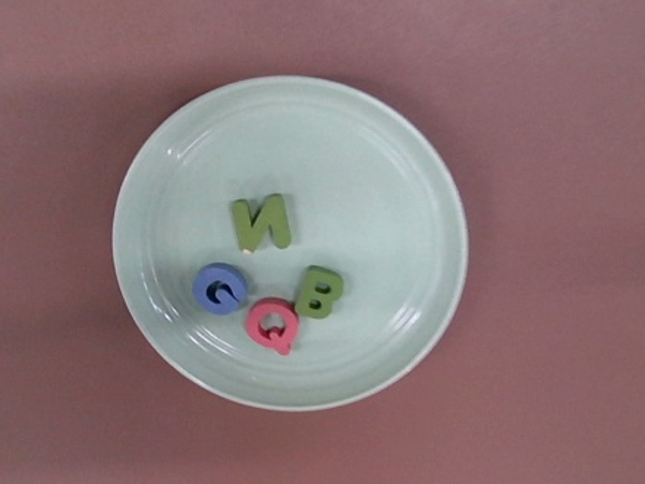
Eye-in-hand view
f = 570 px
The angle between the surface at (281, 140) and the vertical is 85°.
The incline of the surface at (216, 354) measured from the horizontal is 28°.
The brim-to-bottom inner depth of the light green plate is 22mm.
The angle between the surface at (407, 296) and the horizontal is 22°.
